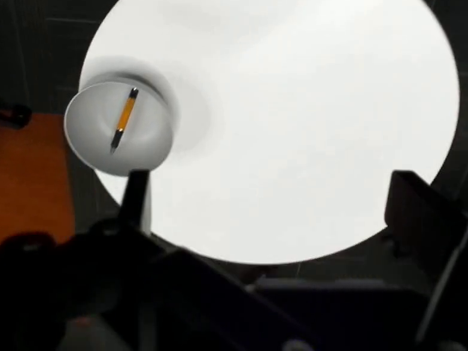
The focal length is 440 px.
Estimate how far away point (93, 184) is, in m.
1.803
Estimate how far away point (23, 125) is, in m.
1.619
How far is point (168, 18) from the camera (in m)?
0.649
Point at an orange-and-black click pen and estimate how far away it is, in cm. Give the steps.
Pixel: (135, 91)
Edge pixels: (112, 153), (135, 87)
Size in pixels = sqrt((135 - 112)^2 + (153 - 87)^2) = 70 px
Physical size: about 12.2 cm
Depth = focal length * physical size / size in pixels = 440 * 12.2 / 70 = 76.7 cm
